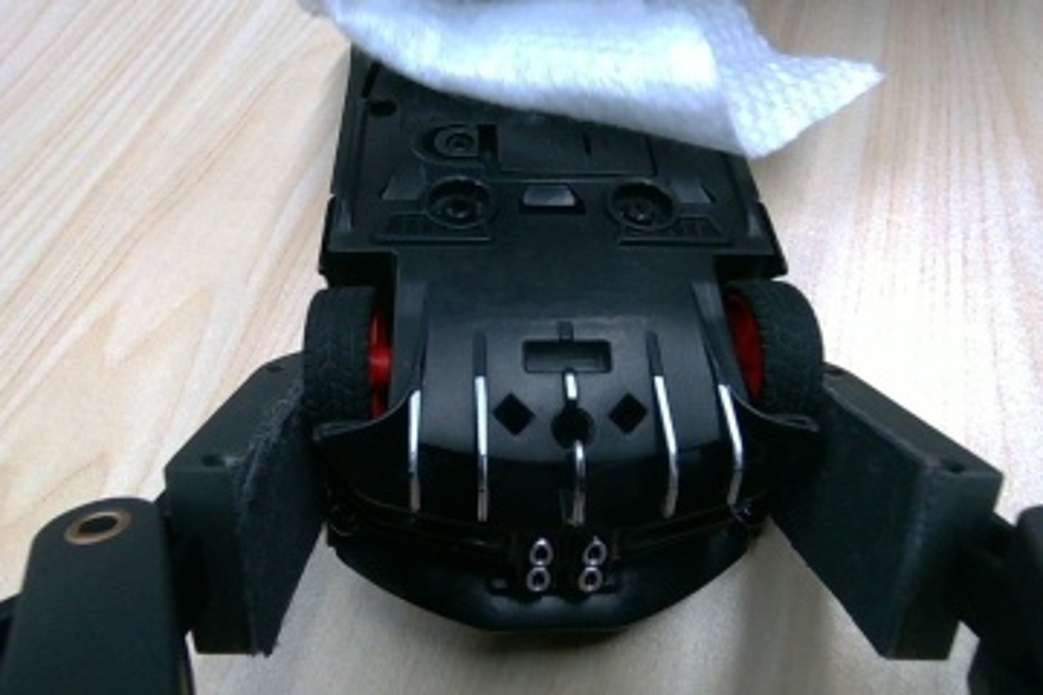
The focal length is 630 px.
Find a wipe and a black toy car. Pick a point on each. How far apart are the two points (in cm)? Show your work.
Wipe: at (662, 68), depth: about 9.1 cm
Black toy car: at (563, 372), depth: about 7.2 cm
Difference across the image: about 4.6 cm
Depth difference = 9.1 - 7.2 = 1.9 cm
Total distance = sqrt(difference across the image^2 + depth difference^2) = sqrt(4.6^2 + 1.9^2) = 5.0 cm
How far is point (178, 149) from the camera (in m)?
0.17
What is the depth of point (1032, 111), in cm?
12.8
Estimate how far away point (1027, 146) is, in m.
0.12
